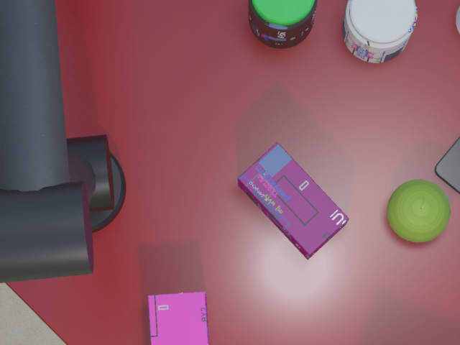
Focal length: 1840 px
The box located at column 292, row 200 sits 2.16 m from the camera.
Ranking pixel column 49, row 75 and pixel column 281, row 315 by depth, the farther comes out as pixel column 281, row 315.
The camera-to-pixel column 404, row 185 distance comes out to 2.19 m.
